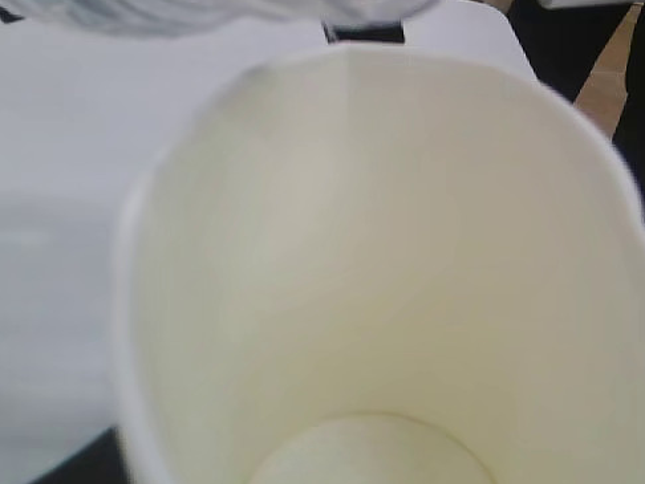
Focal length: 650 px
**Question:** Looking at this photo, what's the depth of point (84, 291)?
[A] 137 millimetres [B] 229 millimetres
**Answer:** [B]

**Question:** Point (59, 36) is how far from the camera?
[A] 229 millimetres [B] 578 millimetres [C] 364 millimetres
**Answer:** [C]

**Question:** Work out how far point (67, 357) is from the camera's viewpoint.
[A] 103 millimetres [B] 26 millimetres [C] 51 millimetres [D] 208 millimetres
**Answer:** [D]

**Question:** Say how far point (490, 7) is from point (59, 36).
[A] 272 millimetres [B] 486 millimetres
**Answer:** [A]

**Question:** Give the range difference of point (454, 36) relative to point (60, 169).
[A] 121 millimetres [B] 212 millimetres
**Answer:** [A]

